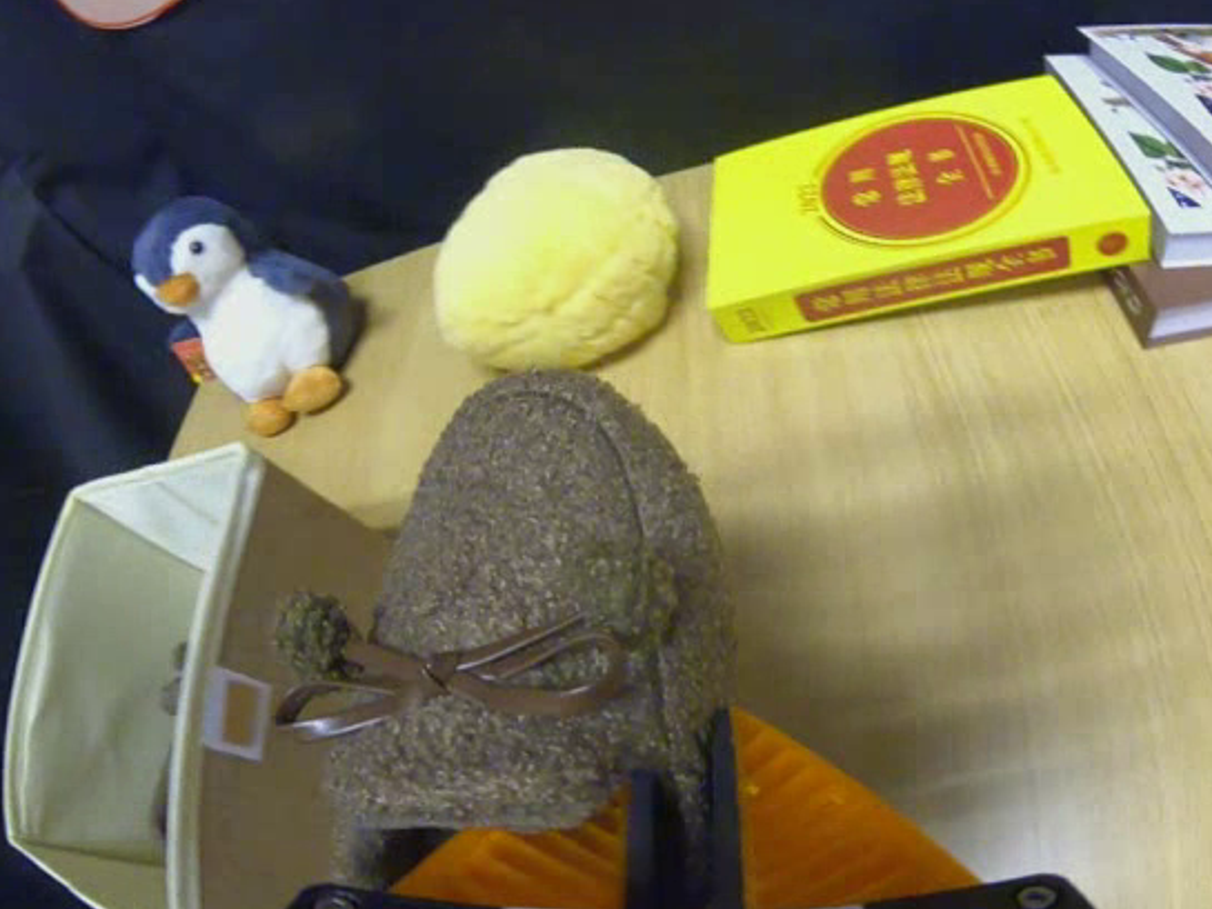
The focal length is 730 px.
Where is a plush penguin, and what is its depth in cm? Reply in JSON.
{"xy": [247, 305], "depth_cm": 48.6}
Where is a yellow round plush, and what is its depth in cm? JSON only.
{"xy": [557, 254], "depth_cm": 40.0}
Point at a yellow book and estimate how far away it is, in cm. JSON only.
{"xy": [910, 205], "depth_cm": 39.9}
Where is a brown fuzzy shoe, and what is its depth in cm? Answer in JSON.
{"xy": [545, 596], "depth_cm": 13.7}
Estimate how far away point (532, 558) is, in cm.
14.4
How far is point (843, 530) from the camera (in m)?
0.36
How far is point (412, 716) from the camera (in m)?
0.12
